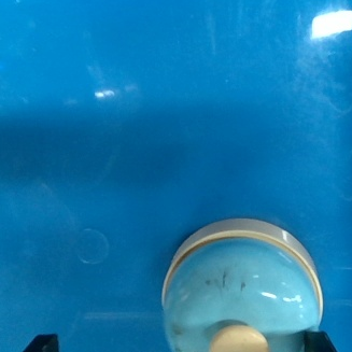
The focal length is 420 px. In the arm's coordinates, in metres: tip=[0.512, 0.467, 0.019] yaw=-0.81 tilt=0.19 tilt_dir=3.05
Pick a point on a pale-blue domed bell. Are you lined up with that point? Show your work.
Pale-blue domed bell: pixel (242, 316)
Going straight down, the gripper lands at: (181, 340)
Offset right in the image ≈ 0.025 m
Offset up in the image ≈ 0.022 m
Image right, in the arm's axes = (cos(yaw), sin(yaw)) = (cos(-0.81), sin(-0.81)) = (0.689, -0.724)
Image up, in the arm's axes = (-sin(yaw), cos(yaw)) = (0.724, 0.689)
Move = offset right × image right + offset up × image up = 0.025 × (0.689, -0.724) + 0.022 × (0.724, 0.689) = (0.033, -0.003) m
Goal = tip + move = (0.512, 0.467) + (0.033, -0.003) = (0.545, 0.464) m
Distance to move = √(0.033² + (-0.003)²) = 0.033 m
Lined up (within 0.02 m)? 0.033 ≥ 0.02, so no
